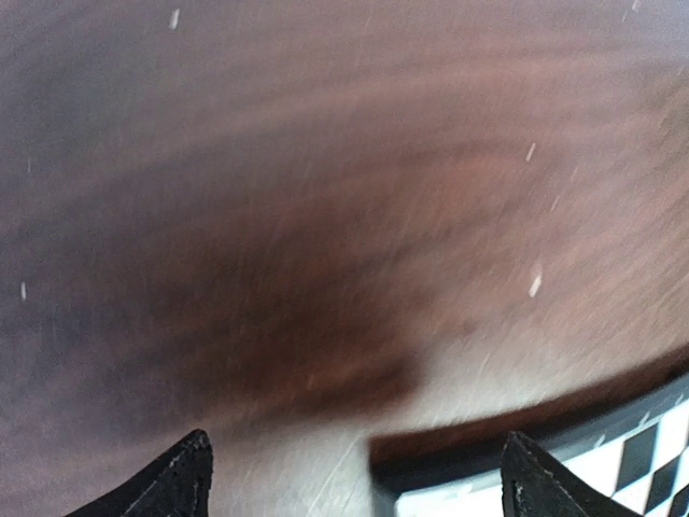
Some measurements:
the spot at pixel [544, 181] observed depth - 12.9 cm
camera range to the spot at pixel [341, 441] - 11.6 cm
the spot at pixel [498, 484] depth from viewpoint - 10.8 cm
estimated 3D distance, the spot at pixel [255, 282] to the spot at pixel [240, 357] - 2.5 cm
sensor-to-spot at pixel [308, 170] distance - 11.6 cm
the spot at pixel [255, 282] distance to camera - 11.3 cm
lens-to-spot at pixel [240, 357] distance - 11.1 cm
